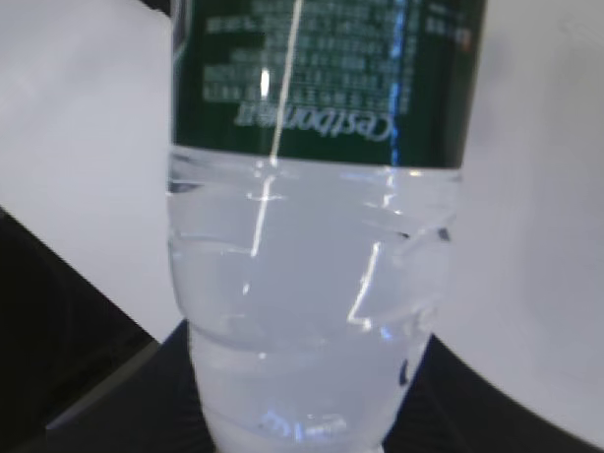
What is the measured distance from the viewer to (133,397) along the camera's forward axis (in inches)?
3.01

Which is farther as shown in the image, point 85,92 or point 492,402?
point 85,92

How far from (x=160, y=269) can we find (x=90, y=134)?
0.097 meters

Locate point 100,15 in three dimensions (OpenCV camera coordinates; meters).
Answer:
(-0.124, -0.130, 0.296)

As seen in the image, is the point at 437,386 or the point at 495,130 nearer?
the point at 437,386

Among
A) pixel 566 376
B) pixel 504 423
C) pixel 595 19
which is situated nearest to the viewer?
pixel 504 423

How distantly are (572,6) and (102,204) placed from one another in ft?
1.024

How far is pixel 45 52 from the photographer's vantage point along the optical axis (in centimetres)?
30.1

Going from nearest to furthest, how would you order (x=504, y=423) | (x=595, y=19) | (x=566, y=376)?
(x=504, y=423), (x=595, y=19), (x=566, y=376)

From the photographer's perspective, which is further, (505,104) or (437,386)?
(505,104)

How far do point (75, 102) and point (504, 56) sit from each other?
10.48 inches

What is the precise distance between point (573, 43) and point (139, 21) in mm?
263

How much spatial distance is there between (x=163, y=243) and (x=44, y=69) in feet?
0.433

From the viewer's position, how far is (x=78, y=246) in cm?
31.7

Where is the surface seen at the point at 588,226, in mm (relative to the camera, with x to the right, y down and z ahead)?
(176, 0, 301)

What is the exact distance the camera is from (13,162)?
0.312m

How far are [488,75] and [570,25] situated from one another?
55 millimetres

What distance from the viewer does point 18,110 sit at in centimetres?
30.7

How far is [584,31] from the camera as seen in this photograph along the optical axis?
285 millimetres

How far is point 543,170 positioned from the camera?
297 millimetres

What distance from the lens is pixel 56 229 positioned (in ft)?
1.038

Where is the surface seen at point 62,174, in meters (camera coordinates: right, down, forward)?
(-0.154, -0.033, 0.311)

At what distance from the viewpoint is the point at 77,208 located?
31.4cm
